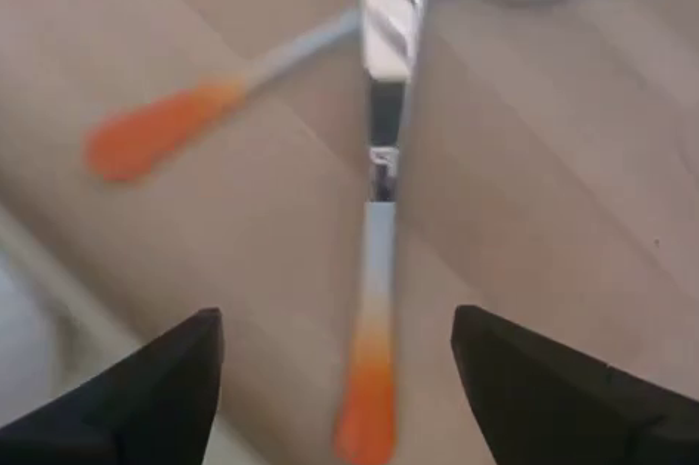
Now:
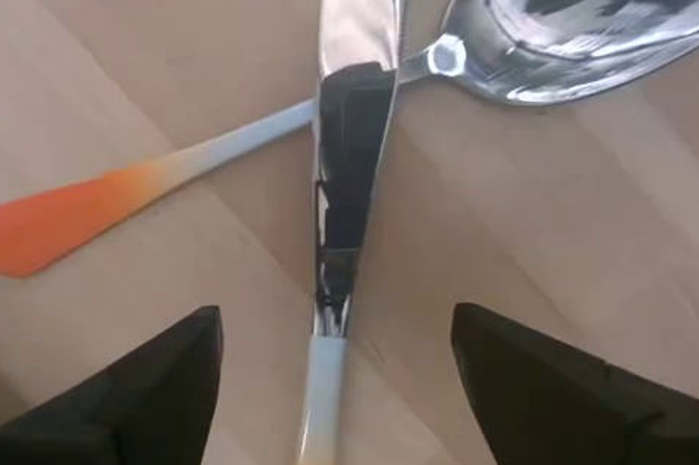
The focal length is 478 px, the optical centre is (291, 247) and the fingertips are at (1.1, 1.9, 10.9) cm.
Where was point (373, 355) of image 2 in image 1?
[419, 227]
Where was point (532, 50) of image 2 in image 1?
out of view
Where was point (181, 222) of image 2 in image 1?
[253, 128]
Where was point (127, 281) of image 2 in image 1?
[210, 181]
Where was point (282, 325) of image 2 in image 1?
[342, 204]
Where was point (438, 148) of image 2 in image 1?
[464, 47]
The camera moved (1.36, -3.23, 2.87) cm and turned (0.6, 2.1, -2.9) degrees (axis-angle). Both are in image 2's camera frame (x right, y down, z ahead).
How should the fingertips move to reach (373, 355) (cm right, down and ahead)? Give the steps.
Match in image 1: (419, 227)
Lens distortion: small
Without the rotation = (419, 227) rotated by (-0.6, -2.1, 2.9) degrees = (401, 238)
Parallax in y = 238 - 355 = -117 px
Pixels from centre = 238 - 247 = -9 px
Depth = (focal length * move down - pixels from centre * move ahead) / parallax = (478 * (-3.23) - (-9) * 2.87) / (-117) = (-1543.94 - (-25.83)) / (-117) = -1518.11 / (-117) = 13.0 cm
Right of the camera = (x - centre x) * depth / focal length = (373 - 291) * 13.0 / 478 = 2.2 cm
Down from the camera = (y - centre y) * depth / focal length = (355 - 247) * 13.0 / 478 = 2.9 cm
Offset = (right, down, depth) - fingertips = (2.2, 2.9, 13.0) - (1.1, 1.9, 10.9) = (1.1, 1.0, 2.1) cm
If I closed now, would that point be between the fingertips? maybe
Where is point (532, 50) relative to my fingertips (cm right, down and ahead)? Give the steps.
Match in image 1: out of view, so can't triangulate
Depth: about 10.3 cm
Right of the camera = (x - centre x) * depth / focal length = (532 - 291) * 10.3 / 478 = 5.2 cm
Down from the camera = (y - centre y) * depth / focal length = (50 - 247) * 10.3 / 478 = -4.2 cm
Offset = (right, down, depth) - fingertips = (5.2, -4.2, 10.3) - (1.1, 1.9, 10.9) = (4.1, -6.1, -0.6) cm
If I closed now, would that point be between the fingertips? no
